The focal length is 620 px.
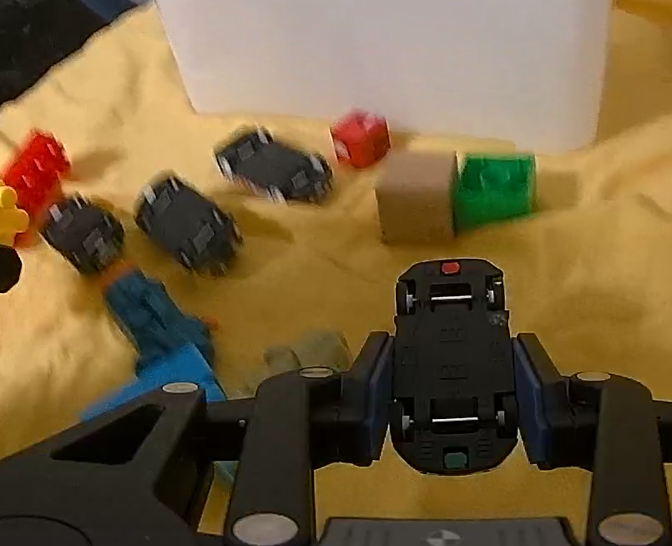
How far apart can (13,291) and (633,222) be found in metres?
0.290

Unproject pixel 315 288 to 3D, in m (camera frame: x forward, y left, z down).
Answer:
(0.253, 0.008, 0.006)

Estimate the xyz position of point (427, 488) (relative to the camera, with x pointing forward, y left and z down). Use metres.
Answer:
(0.182, -0.026, 0.067)

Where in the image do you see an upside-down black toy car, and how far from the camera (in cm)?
[451, 358], 13.1 cm

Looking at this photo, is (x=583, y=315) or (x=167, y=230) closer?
(x=583, y=315)

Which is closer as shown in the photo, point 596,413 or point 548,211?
point 596,413

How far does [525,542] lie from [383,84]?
270mm

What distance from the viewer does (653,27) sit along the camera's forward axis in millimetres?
355

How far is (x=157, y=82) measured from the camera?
41.0 cm

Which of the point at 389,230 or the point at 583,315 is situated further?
the point at 389,230

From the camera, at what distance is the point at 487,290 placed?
143mm

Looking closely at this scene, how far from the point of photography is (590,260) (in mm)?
226

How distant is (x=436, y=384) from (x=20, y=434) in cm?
18.3

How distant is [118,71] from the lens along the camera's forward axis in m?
0.429

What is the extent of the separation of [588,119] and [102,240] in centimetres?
23.7

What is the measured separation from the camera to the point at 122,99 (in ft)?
1.306

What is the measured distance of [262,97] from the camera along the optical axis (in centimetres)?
33.9

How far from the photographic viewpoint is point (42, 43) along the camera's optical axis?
2.969ft
